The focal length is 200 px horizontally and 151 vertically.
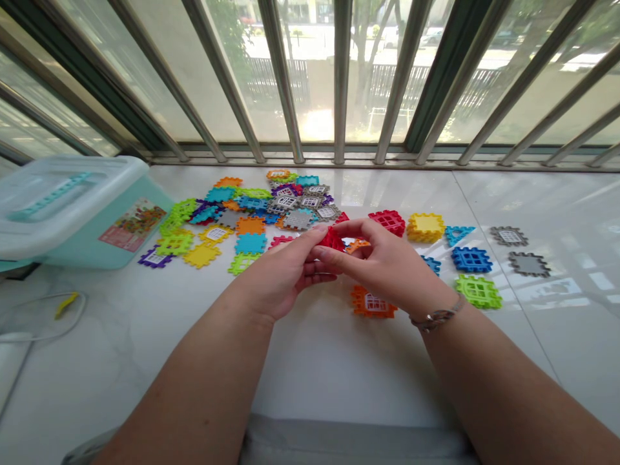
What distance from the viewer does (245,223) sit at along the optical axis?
1.285 ft

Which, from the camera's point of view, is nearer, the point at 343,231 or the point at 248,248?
the point at 343,231

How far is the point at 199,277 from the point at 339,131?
45.0 cm

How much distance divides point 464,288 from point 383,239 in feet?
0.61

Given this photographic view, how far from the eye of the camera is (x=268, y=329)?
0.19 metres

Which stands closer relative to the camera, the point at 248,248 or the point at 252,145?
the point at 248,248

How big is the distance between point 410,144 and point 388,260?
47.9 centimetres

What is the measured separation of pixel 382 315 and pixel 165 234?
1.340 ft

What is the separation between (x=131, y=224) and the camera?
0.37 m

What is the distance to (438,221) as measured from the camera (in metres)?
0.33

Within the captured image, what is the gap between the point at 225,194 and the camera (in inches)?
17.12

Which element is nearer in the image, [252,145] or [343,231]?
[343,231]

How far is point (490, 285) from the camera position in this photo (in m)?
0.27

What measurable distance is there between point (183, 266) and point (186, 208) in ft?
0.52

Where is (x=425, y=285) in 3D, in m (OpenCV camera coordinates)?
(0.105, 0.064, 0.170)

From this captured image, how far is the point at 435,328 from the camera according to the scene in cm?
15.9

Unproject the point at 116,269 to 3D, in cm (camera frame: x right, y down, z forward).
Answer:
(-31.7, 8.0, 36.5)

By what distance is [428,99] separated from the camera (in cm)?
39.2

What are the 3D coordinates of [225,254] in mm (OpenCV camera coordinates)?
(-144, 50, 364)

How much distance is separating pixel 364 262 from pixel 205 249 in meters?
0.30

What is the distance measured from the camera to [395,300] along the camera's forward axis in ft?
0.58

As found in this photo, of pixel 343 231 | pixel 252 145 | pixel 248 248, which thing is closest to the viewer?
pixel 343 231

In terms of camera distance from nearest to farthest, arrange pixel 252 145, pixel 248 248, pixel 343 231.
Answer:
pixel 343 231 → pixel 248 248 → pixel 252 145
